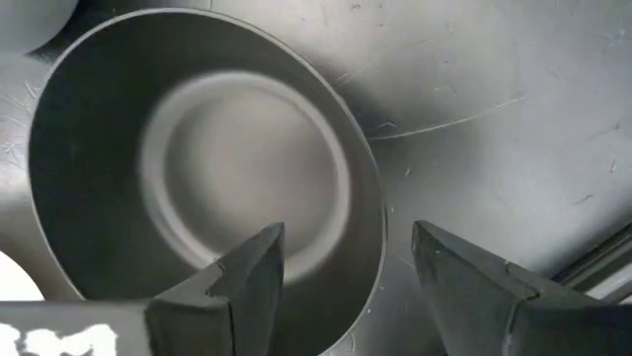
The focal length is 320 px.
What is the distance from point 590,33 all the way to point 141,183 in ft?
0.834

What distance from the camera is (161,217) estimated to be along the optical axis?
20.8cm

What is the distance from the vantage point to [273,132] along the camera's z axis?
188 mm

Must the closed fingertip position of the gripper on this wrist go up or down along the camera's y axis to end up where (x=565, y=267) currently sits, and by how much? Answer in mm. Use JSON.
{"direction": "down", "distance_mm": 31}

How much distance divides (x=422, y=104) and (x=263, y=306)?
0.443 feet

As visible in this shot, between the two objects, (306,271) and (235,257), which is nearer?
(235,257)

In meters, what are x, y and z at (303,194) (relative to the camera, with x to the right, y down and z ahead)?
(-0.008, 0.009, 0.195)

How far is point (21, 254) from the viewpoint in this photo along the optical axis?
0.823 ft

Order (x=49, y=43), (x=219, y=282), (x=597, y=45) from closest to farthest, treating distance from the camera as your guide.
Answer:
(x=219, y=282) < (x=597, y=45) < (x=49, y=43)

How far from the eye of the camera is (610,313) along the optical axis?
0.042 meters

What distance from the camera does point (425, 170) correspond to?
179 millimetres

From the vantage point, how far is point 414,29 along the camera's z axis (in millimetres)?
160

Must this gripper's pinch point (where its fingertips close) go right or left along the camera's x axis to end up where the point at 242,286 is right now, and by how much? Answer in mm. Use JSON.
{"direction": "left", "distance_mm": 25}

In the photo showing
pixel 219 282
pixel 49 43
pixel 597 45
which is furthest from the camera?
pixel 49 43

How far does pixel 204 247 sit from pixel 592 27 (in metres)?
0.244

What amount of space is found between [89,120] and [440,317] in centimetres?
18.0

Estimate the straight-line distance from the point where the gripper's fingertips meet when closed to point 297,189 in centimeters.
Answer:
9.0

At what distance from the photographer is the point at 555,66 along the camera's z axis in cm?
15.4

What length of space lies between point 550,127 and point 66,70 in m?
0.231

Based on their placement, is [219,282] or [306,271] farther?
[306,271]

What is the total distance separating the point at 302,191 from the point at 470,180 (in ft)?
0.314

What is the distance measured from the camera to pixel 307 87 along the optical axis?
6.73 inches

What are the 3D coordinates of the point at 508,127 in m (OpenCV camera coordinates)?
(0.100, -0.028, 0.165)

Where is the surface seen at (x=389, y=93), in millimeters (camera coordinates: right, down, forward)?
(39, -46, 171)

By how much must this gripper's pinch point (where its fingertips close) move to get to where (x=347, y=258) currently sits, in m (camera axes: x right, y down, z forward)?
(0.006, 0.025, 0.069)

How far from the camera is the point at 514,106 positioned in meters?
0.162

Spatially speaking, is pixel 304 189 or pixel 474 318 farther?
pixel 304 189
